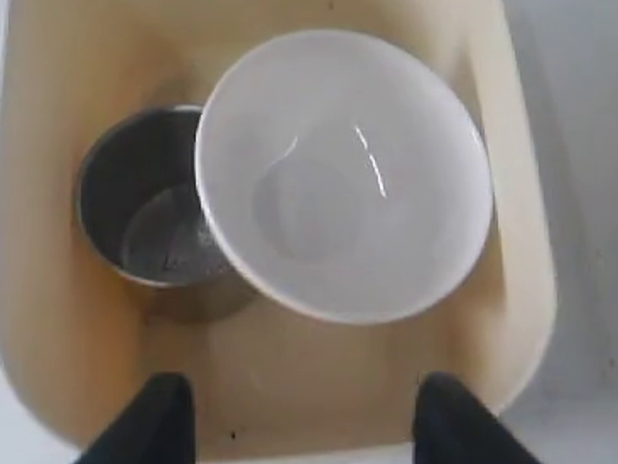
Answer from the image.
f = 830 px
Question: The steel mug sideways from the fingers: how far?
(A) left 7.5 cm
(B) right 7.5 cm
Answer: A

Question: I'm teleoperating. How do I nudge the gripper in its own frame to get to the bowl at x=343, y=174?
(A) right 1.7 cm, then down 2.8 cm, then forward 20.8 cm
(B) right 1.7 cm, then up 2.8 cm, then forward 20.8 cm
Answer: A

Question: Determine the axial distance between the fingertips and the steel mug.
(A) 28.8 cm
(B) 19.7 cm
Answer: A

